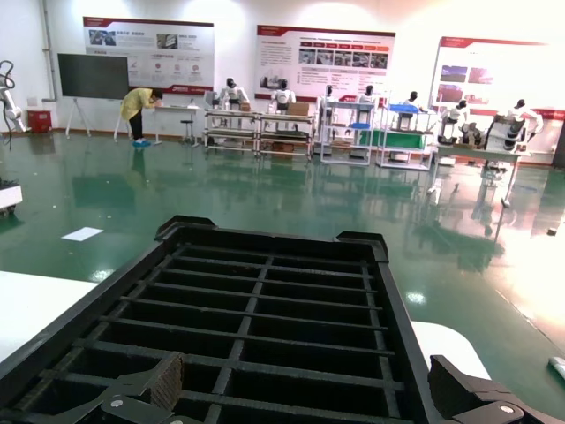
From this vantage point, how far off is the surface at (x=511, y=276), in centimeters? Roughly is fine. 247 cm from the camera.
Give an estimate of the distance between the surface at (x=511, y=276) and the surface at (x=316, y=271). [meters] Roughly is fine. Looks like 2.57 m.
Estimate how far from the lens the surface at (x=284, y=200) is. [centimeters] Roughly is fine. Approximately 375 cm.
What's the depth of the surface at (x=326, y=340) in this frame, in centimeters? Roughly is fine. About 37 cm from the camera.
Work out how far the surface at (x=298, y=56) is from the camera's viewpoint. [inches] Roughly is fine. The camera is 237 in from the surface at (x=298, y=56).
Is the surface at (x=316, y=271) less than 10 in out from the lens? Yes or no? No.
